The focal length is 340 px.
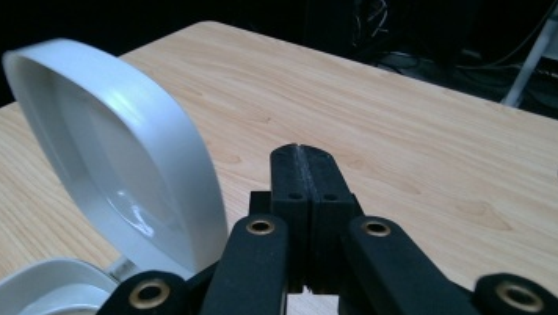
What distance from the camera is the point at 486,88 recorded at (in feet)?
5.30

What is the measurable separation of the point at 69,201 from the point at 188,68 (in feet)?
0.79

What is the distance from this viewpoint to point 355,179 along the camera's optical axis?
0.30m

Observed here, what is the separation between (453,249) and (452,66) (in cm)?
158.0

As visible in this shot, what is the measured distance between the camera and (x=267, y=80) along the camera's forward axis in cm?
42.7

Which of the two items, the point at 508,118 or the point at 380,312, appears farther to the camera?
the point at 508,118

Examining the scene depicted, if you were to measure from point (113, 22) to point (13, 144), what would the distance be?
0.73 meters

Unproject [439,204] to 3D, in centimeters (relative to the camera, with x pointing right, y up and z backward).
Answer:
(12.9, -3.8, -27.6)

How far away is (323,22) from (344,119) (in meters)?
1.20

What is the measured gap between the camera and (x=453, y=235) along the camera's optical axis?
0.833 feet

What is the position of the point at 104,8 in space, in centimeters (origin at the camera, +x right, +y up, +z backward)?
(-47.1, 40.2, -90.7)

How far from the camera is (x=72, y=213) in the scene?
0.901 ft

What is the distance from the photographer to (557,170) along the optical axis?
304mm

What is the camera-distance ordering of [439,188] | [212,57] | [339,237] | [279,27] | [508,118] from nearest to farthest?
[339,237]
[439,188]
[508,118]
[212,57]
[279,27]

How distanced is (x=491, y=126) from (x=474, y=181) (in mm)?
91

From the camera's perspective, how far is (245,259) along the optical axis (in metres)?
0.06

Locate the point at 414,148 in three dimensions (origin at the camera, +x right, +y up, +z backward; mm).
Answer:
(129, 9, -328)

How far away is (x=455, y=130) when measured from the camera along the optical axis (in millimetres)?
347

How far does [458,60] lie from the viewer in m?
1.70

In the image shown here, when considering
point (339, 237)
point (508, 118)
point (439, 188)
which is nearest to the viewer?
point (339, 237)

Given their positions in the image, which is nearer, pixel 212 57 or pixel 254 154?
pixel 254 154

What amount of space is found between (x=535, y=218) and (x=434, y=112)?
0.15 meters

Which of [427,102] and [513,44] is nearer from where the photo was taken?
[427,102]
